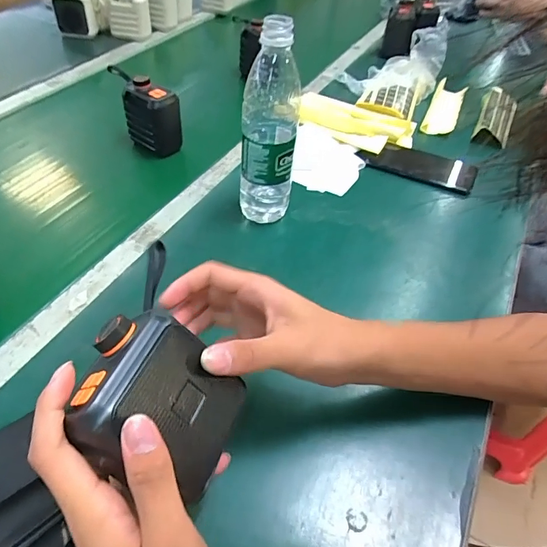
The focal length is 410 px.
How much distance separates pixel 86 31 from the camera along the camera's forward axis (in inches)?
36.40

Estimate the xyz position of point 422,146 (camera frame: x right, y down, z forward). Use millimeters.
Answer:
(238, -204, 705)

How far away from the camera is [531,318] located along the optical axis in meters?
0.362

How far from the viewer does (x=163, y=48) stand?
0.975 m

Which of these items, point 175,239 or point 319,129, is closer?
point 175,239

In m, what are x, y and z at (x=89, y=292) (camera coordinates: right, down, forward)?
(-0.207, 0.022, 0.438)

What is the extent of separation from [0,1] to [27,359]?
197.9 centimetres

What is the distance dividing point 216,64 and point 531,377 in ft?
3.415

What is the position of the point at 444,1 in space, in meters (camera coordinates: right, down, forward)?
(0.464, -0.746, 1.219)

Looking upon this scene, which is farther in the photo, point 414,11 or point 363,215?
point 414,11

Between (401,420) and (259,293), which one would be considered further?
(401,420)

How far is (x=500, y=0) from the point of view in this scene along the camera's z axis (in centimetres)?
93.6

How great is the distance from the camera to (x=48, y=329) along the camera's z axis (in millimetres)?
400

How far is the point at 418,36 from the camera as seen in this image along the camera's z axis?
773 millimetres

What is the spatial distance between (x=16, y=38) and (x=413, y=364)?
1.098 m

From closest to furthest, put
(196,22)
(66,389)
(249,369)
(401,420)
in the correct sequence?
(66,389), (249,369), (401,420), (196,22)

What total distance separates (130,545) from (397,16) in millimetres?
1052

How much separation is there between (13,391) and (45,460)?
20.9 cm

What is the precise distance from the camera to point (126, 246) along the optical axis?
496 mm

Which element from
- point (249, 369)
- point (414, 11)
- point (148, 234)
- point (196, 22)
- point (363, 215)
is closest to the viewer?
point (249, 369)

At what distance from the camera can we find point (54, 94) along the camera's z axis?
74.6 centimetres

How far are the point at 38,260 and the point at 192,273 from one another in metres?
0.566

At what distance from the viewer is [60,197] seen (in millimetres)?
711
